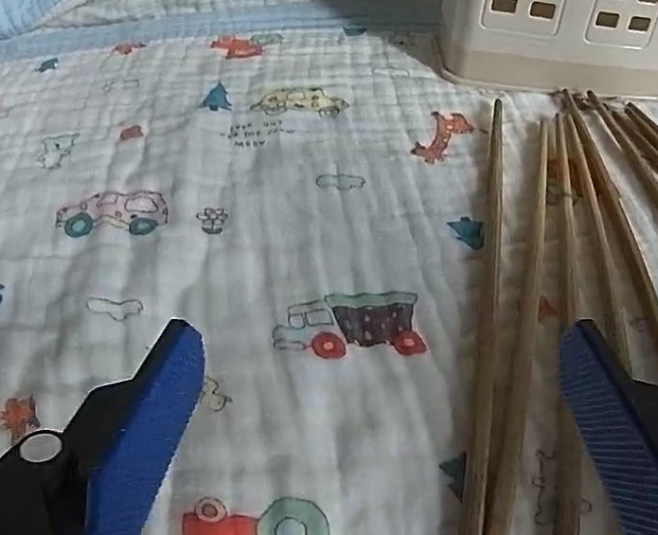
Which one is more distant from the lens: the printed cloth at <150, 151> or the surface at <274, 272>?
A. the surface at <274, 272> B. the printed cloth at <150, 151>
Answer:
B.
Depth ordering question: the surface at <294, 498> in front of the surface at <318, 4> relative to the camera?
A. No B. Yes
Answer:
B.
Checking: how far is the surface at <496, 294> from my camera right now?
A. 21.8 cm B. 15.2 cm
Answer:
A.
